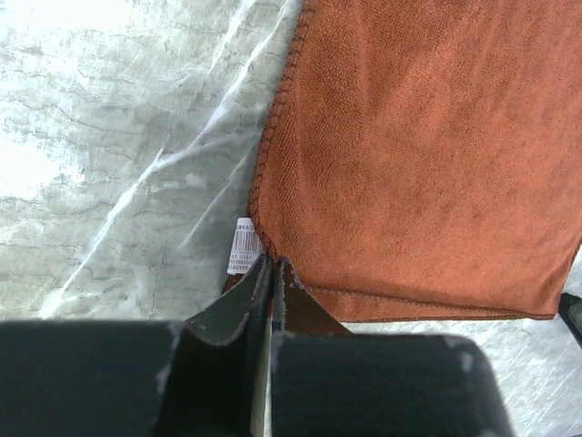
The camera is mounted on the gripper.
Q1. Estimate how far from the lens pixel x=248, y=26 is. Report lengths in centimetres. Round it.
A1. 13

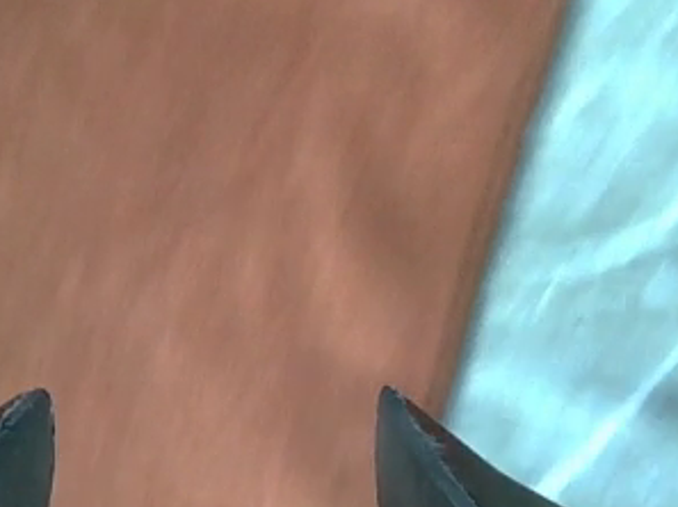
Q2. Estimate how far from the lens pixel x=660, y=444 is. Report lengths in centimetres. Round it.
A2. 22

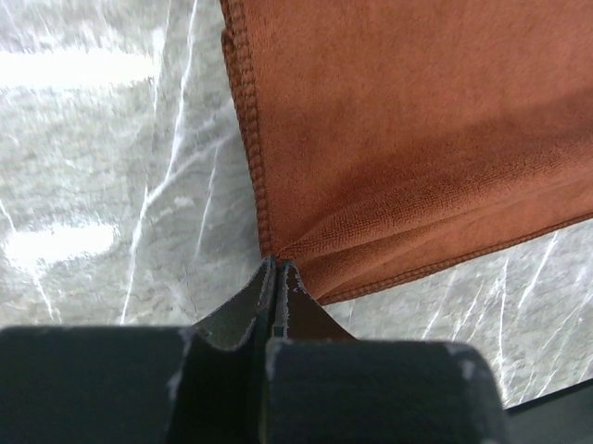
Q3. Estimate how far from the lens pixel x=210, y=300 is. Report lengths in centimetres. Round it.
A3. 20

